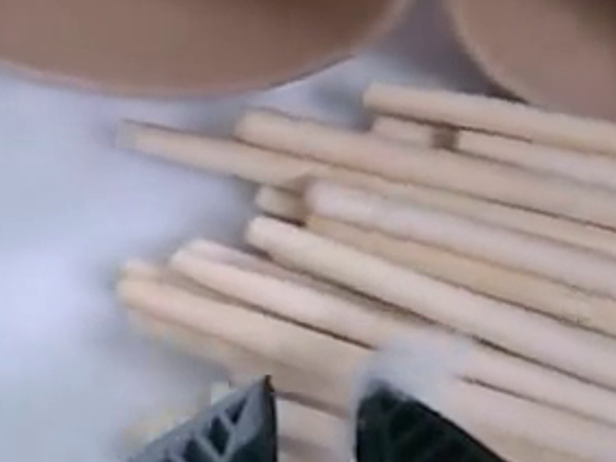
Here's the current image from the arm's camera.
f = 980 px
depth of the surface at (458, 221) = 139 millimetres
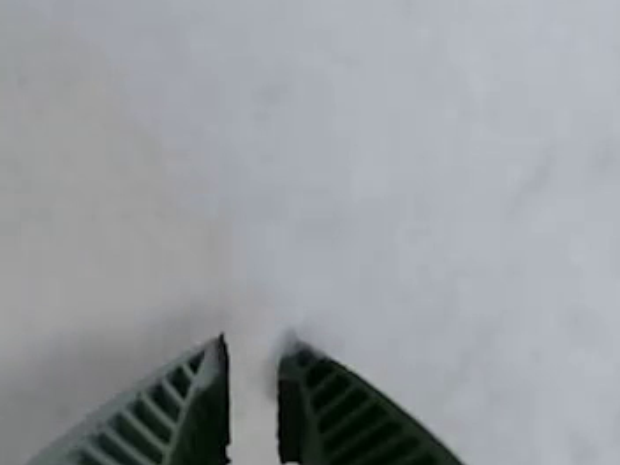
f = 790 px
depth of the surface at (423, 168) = 147 millimetres
